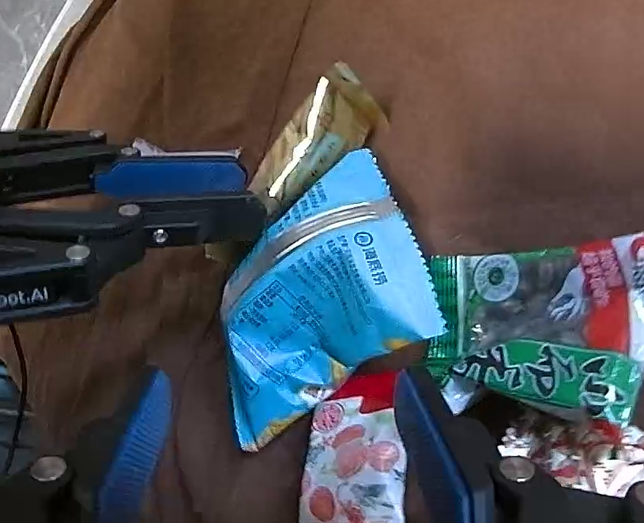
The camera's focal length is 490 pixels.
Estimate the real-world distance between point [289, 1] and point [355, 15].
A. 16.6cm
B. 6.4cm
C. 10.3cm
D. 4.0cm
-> B
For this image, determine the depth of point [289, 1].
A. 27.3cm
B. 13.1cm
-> A
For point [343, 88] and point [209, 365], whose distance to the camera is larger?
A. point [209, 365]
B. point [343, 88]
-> A
